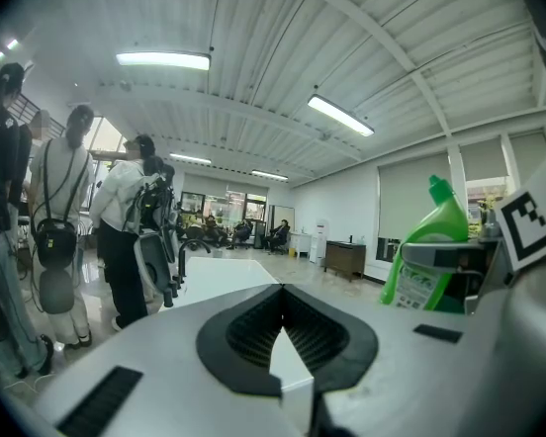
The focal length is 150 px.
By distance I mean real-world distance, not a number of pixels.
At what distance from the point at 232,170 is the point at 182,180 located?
5.597 feet

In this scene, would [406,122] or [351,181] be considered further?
[351,181]

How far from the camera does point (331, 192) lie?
4.26 meters

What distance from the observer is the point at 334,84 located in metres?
1.45

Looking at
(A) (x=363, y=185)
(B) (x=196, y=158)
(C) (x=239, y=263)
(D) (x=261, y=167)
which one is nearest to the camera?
(C) (x=239, y=263)

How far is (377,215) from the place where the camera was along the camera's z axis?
9.489 ft

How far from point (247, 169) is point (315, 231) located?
117.81 inches

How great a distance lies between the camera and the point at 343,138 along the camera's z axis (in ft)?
8.76

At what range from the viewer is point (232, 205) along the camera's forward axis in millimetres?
4849

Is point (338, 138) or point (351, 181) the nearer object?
point (338, 138)

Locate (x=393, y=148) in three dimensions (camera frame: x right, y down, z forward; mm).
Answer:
(2388, -1370, 2283)

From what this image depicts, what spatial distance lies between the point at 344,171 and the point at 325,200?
3.461 feet

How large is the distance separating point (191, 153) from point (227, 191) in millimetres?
1649

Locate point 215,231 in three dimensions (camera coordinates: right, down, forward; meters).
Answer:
(-1.902, 0.450, 4.773)

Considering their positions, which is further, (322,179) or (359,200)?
(322,179)

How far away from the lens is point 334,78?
1356 millimetres

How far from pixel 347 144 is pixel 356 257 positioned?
2461 millimetres

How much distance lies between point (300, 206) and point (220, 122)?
4029 millimetres

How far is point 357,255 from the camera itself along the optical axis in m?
2.85

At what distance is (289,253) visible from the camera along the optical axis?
497.3 centimetres

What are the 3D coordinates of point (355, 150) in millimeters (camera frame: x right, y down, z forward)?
(1884, -1542, 2939)

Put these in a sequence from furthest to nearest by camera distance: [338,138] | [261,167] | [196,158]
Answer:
1. [261,167]
2. [196,158]
3. [338,138]

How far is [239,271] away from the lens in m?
1.40
